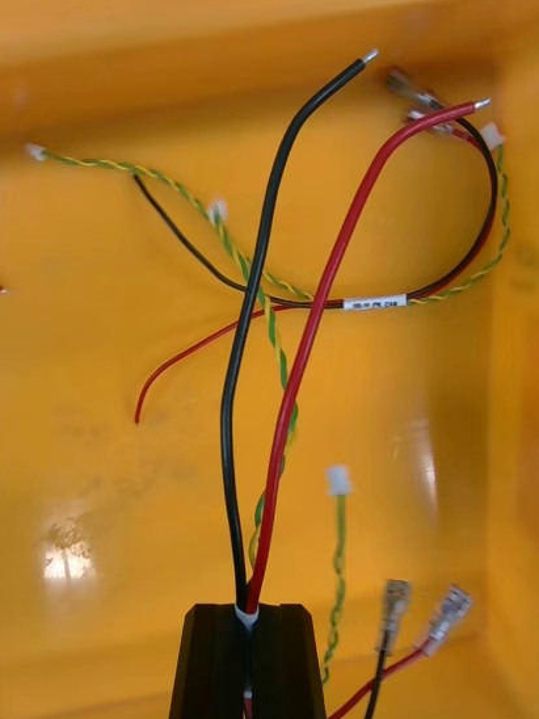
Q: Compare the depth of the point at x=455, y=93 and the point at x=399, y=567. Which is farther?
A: the point at x=399, y=567
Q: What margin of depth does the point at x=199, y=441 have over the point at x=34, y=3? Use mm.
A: 109 mm
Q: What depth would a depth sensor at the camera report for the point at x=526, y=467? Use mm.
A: 209 mm
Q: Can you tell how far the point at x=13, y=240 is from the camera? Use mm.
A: 175 mm
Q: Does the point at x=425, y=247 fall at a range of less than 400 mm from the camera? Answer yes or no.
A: yes
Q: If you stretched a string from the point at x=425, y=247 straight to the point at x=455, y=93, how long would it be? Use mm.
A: 52 mm
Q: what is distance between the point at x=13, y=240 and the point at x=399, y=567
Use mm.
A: 219 mm
